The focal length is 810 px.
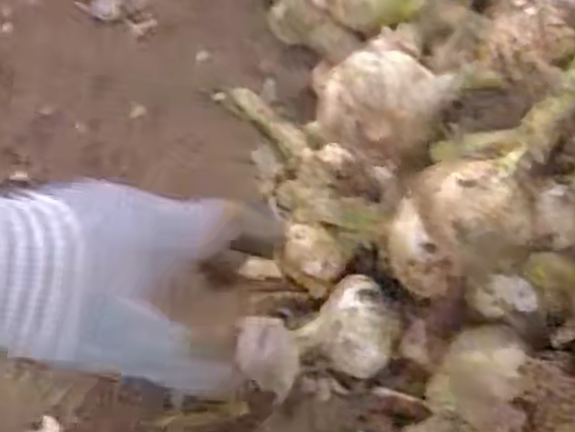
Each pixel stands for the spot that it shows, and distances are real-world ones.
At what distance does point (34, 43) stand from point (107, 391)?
9.88 inches

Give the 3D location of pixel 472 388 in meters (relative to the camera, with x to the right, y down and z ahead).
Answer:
(0.085, 0.080, 0.372)

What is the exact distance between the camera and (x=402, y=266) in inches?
15.56

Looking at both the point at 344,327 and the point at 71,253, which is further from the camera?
the point at 344,327

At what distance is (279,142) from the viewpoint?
1.685 feet

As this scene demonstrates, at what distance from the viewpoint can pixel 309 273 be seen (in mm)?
451

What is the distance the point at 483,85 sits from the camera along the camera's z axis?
410 millimetres

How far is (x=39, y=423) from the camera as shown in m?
0.45

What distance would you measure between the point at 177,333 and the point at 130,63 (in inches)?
11.11

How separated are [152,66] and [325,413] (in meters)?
0.26

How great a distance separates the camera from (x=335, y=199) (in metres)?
0.44

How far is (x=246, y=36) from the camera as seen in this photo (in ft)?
1.84

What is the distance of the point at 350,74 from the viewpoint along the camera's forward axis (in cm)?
37.7

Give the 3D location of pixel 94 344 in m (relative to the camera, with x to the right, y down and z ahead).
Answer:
(-0.071, 0.047, 0.301)

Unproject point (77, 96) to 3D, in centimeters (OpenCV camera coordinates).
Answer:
(-14.0, -7.9, 54.3)

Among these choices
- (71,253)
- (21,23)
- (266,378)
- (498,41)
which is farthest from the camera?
(21,23)

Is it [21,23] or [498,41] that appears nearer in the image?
[498,41]

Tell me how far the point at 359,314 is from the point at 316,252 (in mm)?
48

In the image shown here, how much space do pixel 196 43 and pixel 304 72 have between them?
7.7 centimetres

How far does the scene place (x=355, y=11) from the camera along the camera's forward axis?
476 millimetres

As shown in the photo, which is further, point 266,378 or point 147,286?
point 266,378

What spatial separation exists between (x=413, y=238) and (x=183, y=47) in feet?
0.82

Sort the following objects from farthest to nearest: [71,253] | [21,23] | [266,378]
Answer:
[21,23], [266,378], [71,253]
